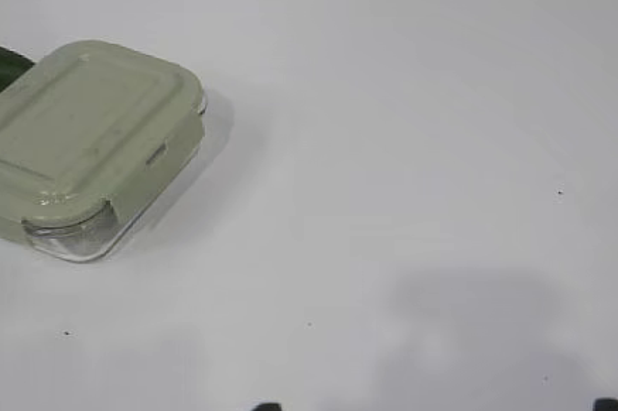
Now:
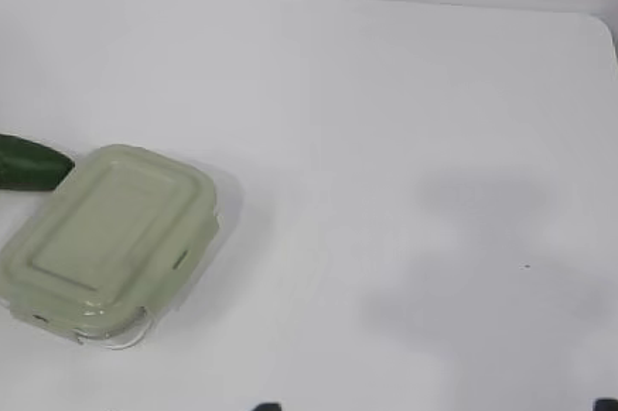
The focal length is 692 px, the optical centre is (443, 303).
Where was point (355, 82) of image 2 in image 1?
[362, 12]
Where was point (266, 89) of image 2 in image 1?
[264, 16]
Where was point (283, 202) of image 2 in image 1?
[280, 123]
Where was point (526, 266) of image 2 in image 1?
[557, 193]
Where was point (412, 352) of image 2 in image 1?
[427, 278]
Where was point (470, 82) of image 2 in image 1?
[488, 16]
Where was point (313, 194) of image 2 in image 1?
[313, 116]
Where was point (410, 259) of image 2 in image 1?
[424, 182]
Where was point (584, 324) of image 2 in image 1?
out of view
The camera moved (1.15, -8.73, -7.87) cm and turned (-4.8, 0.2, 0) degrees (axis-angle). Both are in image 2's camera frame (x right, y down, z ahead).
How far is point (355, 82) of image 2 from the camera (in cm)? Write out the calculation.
Same point in image 1: (362, 12)
Lens distortion: small
Corrected for the turn = (362, 12) rotated by (4.8, -0.2, 0) degrees = (356, -59)
Disparity in y = -59 − 82 = -141 px
Pixels from centre = -59 − 303 = -362 px
Depth = (focal length × move down − pixels from centre × move ahead) / disparity = (692 × (-8.73) − (-362) × (-7.87)) / (-141) = (-6041.16 − 2848.94) / (-141) = -8890.1 / (-141) = 63.1 cm
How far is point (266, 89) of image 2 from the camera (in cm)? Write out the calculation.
Same point in image 1: (264, 16)
Lens distortion: small
Corrected for the turn = (264, 16) rotated by (4.8, -0.2, 0) degrees = (254, -55)
Disparity in y = -55 − 89 = -144 px
Pixels from centre = -55 − 303 = -358 px
Depth = (focal length × move down − pixels from centre × move ahead) / disparity = (692 × (-8.73) − (-358) × (-7.87)) / (-144) = (-6041.16 − 2817.46) / (-144) = -8858.62 / (-144) = 61.5 cm
